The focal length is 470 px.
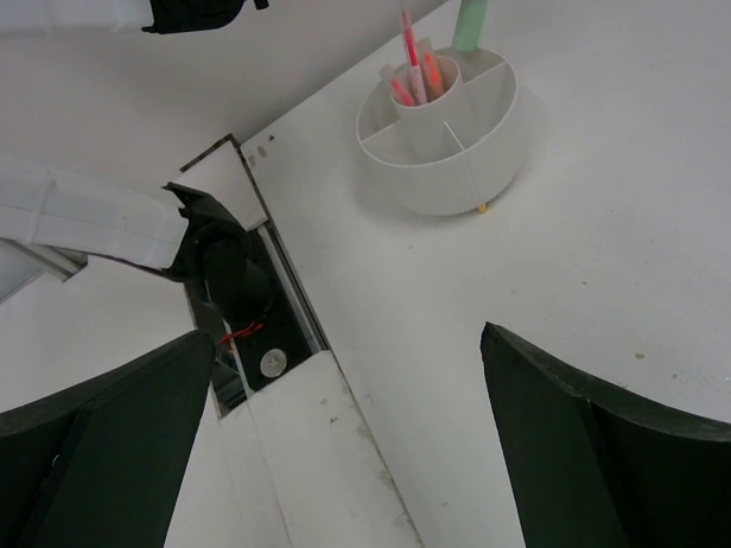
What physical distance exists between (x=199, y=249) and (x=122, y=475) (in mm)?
320

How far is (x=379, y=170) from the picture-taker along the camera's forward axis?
1.394 feet

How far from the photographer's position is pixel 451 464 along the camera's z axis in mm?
352

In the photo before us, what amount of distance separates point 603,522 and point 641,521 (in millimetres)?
11

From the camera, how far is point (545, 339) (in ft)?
1.215

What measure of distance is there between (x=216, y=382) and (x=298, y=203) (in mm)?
225

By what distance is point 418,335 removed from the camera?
41.6cm

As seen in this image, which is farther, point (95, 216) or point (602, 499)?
point (95, 216)

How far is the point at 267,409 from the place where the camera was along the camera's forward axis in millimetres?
437

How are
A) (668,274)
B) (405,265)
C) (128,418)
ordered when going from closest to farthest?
(128,418) < (668,274) < (405,265)

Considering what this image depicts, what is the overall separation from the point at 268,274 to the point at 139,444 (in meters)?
0.418

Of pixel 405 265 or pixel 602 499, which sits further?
pixel 405 265

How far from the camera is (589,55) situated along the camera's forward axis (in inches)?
19.58

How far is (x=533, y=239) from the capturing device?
1.370 feet

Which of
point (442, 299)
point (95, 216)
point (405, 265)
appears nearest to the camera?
point (95, 216)

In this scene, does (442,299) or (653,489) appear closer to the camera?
(653,489)

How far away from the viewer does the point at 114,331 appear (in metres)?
0.582

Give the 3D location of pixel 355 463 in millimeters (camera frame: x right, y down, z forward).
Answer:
(-8, 154, 380)

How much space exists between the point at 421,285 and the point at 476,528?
0.205 metres

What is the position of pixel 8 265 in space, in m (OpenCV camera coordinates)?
(-0.530, -0.013, 0.686)

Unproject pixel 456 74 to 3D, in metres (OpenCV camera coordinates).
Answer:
(0.076, -0.168, 0.394)

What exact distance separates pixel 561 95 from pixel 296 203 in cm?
31.4

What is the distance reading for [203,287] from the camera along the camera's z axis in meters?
0.426
